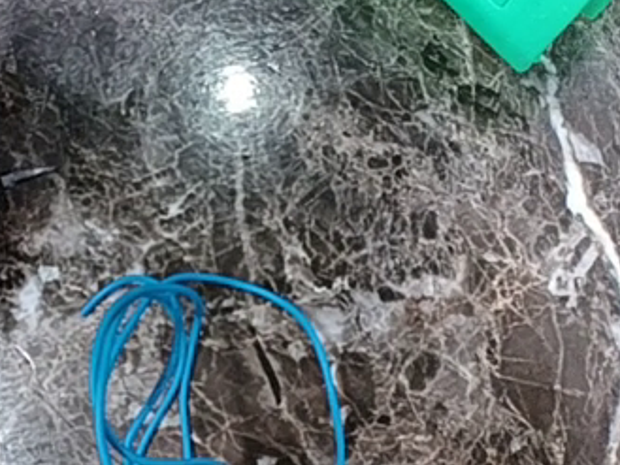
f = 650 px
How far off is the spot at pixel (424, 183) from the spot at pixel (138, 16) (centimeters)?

10.1 centimeters

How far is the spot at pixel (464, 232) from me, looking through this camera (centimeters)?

17.6 centimeters

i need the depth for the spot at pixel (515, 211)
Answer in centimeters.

17.9 centimeters

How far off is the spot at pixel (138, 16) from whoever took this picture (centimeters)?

18.9 centimeters

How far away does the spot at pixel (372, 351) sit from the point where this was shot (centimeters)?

16.6 centimeters

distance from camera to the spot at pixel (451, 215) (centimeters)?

17.7 centimeters

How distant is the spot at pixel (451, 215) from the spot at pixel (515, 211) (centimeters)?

2.0 centimeters

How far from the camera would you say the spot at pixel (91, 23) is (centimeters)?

18.7 centimeters

